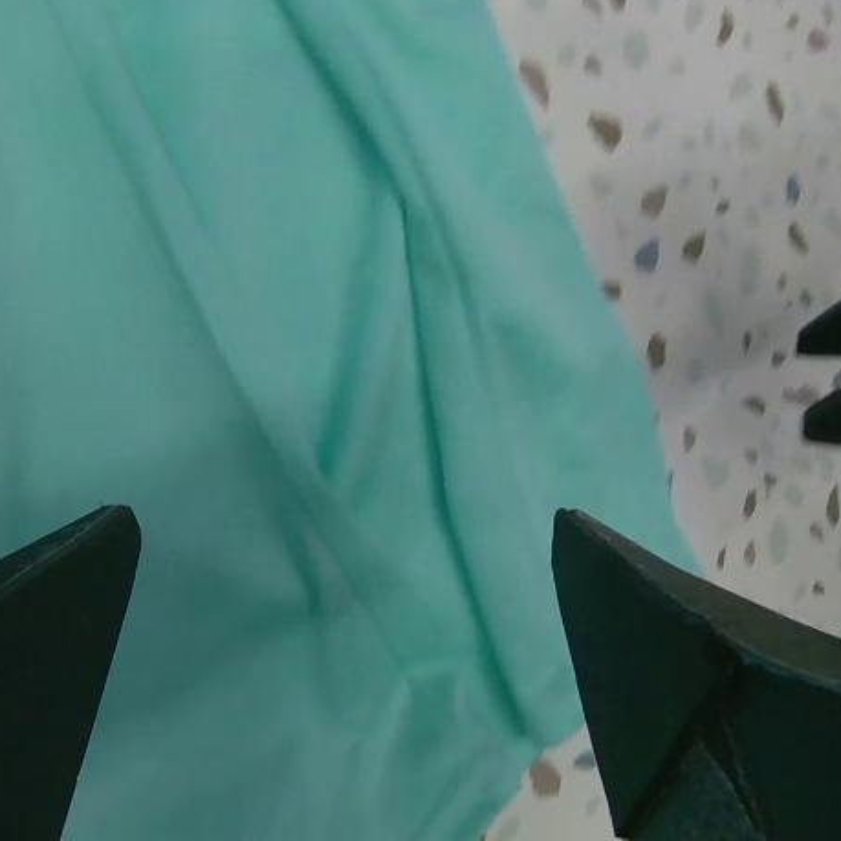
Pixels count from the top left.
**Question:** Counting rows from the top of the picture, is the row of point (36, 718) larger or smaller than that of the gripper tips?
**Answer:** larger

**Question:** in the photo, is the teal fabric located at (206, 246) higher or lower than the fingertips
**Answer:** higher

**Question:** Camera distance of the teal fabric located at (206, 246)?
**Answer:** 220 mm

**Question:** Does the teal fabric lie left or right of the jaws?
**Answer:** left

